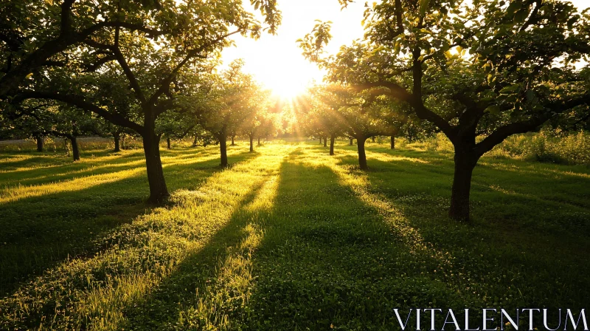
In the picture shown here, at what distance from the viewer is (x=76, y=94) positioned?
10.6m

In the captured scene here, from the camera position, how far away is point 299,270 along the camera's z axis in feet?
21.6

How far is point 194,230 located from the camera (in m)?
9.34

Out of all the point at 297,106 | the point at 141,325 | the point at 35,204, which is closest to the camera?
the point at 141,325

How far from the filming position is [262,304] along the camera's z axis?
5.33 metres

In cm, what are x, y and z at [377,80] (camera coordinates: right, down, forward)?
(320, -328, 980)

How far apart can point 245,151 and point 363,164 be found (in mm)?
27258

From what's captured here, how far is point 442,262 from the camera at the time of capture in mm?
6996

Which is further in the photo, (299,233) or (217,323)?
(299,233)

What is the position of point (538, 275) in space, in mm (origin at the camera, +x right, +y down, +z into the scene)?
(6194, 2802, 6406)

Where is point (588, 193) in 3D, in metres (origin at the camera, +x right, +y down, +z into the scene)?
(17.72, 1.71, 15.20)

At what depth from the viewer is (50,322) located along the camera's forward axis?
4770 mm

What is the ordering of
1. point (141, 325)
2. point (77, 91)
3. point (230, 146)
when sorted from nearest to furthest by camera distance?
1. point (141, 325)
2. point (77, 91)
3. point (230, 146)

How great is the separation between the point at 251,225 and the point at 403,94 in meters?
7.89

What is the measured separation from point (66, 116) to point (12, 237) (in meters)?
26.4

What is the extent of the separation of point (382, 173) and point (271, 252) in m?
16.5

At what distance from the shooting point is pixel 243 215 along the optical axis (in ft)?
36.6

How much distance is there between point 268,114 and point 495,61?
128 feet

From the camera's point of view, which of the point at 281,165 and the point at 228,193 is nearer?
the point at 228,193

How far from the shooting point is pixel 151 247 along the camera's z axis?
7812 mm

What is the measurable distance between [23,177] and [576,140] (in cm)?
5642

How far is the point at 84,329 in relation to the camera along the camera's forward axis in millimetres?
4660

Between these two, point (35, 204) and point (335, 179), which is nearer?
point (35, 204)
